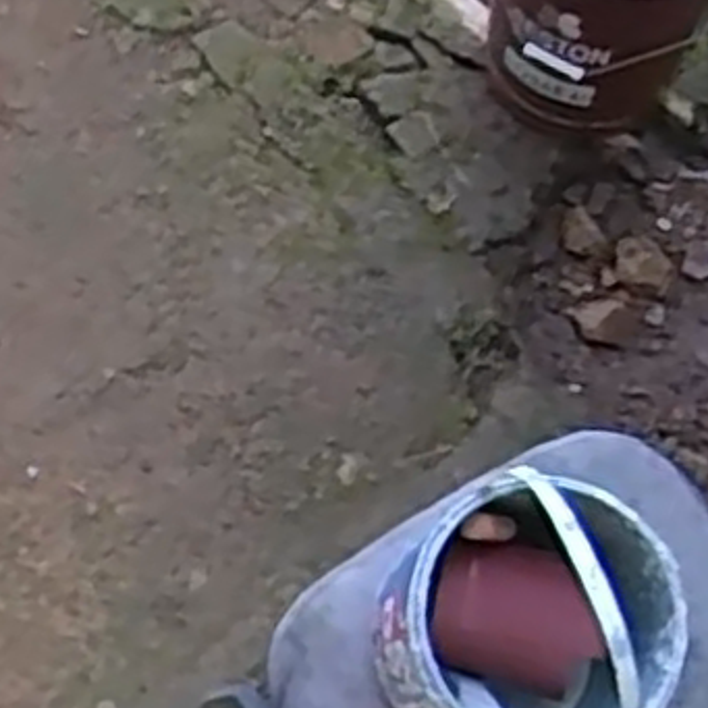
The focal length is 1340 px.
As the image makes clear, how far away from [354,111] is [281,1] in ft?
0.667

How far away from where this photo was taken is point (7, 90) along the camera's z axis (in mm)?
1760

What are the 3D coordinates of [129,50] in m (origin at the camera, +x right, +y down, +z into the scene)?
(-0.307, -0.414, 1.800)

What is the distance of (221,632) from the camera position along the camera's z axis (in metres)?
1.507

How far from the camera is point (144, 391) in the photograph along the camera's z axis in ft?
5.354

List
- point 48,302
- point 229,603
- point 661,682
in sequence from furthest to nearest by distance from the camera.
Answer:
point 48,302, point 229,603, point 661,682

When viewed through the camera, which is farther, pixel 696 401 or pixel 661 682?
pixel 696 401

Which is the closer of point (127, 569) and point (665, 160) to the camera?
point (127, 569)

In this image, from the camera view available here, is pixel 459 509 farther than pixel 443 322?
No

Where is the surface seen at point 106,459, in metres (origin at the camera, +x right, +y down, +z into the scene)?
(-0.291, 0.123, 1.590)

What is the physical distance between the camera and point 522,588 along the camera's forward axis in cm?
94.7

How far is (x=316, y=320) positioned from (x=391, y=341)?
0.312 feet

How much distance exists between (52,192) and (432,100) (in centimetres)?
51.9

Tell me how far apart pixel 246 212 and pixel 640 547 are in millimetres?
896

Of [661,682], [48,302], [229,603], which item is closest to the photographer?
[661,682]

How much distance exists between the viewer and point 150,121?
176.4 cm

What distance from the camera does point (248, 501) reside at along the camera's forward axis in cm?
156.0

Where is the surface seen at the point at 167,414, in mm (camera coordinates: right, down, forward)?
(-224, 71, 1613)

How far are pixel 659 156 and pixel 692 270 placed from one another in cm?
16.6

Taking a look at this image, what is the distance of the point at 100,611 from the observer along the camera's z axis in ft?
4.944

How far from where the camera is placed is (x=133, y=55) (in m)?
1.799

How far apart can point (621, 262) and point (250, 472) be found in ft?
1.833

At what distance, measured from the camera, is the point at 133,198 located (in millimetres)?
1721
